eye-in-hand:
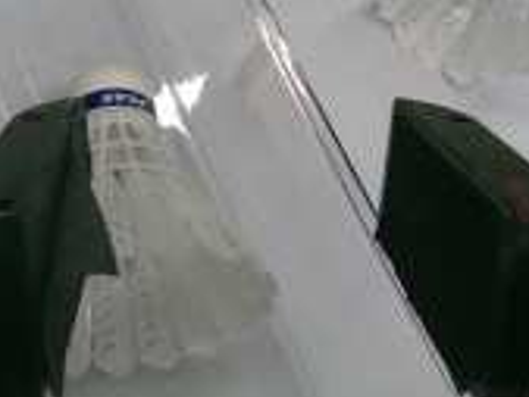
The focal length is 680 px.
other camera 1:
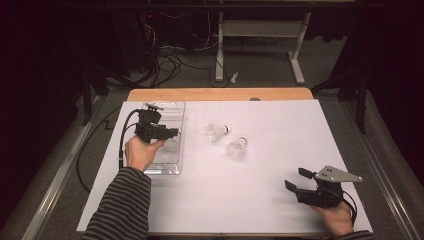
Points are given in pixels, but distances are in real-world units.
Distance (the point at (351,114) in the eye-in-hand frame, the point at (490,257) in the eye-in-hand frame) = 0.147 meters
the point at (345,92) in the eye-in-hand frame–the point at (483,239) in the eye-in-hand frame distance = 0.149 meters
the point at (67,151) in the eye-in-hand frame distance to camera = 0.100 meters
